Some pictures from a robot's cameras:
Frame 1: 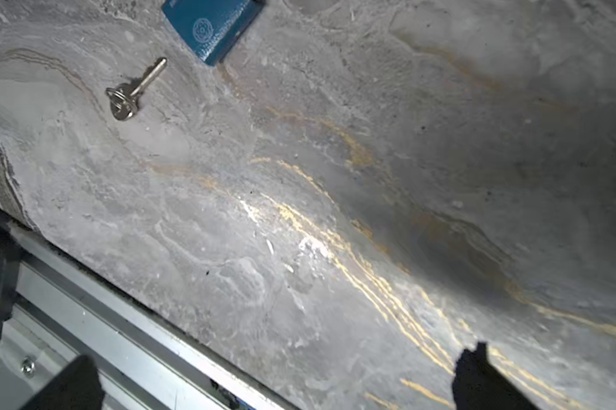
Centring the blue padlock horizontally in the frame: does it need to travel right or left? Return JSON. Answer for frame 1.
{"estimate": "right"}
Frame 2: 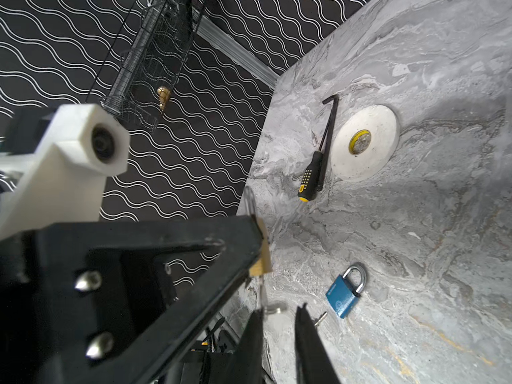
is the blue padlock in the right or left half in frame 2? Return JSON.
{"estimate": "right"}
